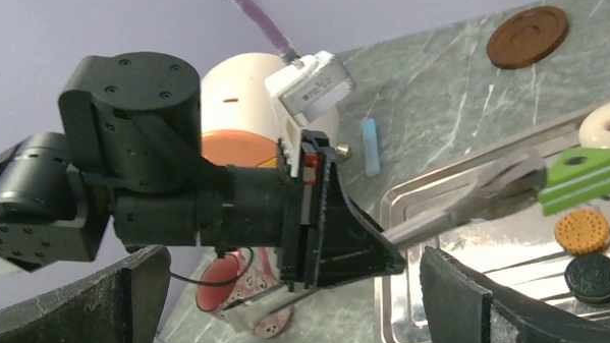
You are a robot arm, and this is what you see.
**To drop the green treat out of the shot soonest, which way should the camera pan, right or left?**
left

**Would the test x < width / 2 evaluate to true for the green treat?**
no

